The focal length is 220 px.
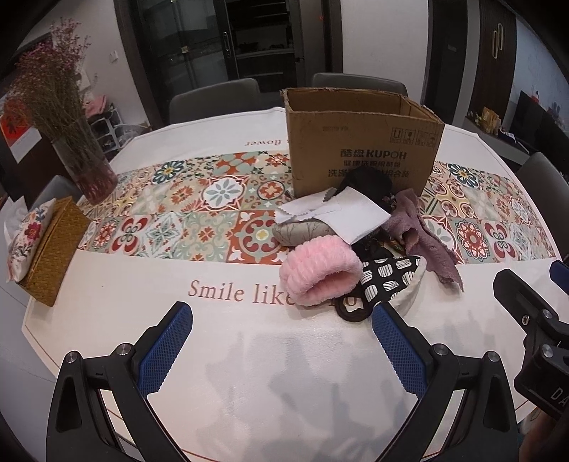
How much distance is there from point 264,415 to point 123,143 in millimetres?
2058

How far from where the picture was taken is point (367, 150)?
0.879 ft

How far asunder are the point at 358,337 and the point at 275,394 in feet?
0.375

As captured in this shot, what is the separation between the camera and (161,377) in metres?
0.069

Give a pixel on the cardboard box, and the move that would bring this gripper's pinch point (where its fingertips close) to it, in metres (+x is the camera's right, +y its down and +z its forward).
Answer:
(362,142), offset (0.108, -0.168, 0.127)

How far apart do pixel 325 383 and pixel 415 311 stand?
142mm

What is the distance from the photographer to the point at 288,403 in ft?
0.618

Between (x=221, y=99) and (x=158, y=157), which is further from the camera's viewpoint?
(x=221, y=99)

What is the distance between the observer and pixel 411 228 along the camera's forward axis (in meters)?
0.262

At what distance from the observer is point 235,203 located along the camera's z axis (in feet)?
1.223

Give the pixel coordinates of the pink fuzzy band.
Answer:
(320, 270)

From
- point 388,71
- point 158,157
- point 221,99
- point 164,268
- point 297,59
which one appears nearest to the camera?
point 164,268

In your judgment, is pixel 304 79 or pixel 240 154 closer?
pixel 240 154

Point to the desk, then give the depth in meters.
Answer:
(248, 372), 0.213 meters

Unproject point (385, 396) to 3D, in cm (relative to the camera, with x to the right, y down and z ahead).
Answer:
(11.5, 17.2, 17.8)

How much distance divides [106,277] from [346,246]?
15.96 inches

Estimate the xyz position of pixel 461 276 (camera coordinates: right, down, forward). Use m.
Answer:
(0.270, 0.052, 0.244)

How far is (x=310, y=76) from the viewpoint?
1304 millimetres

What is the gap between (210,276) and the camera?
290mm

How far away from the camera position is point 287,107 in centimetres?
24.4
